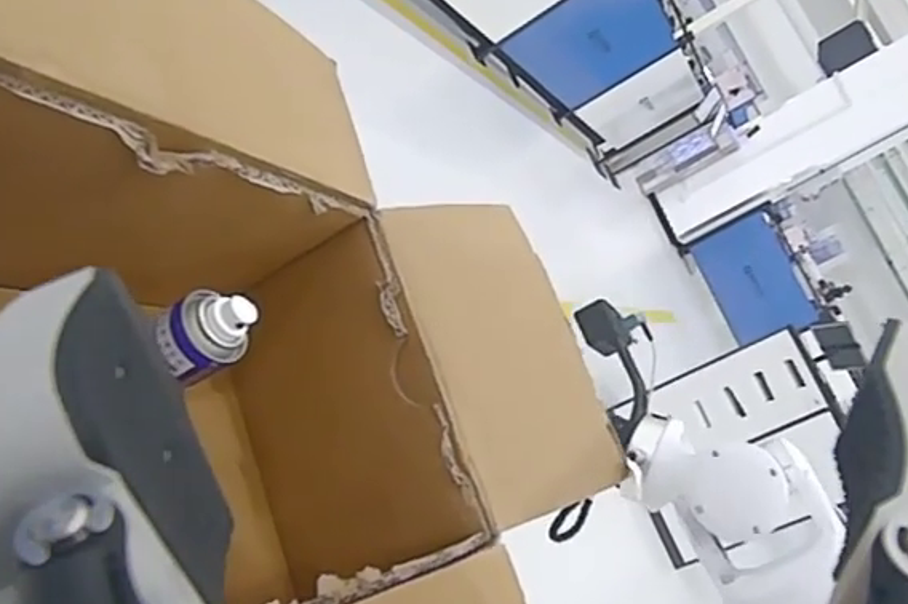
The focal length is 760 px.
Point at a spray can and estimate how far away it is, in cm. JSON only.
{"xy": [205, 334], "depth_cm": 41.3}
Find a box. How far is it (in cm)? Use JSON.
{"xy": [48, 95], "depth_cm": 30.7}
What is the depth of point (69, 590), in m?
0.072
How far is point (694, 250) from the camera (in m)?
6.465
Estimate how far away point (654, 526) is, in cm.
320.8
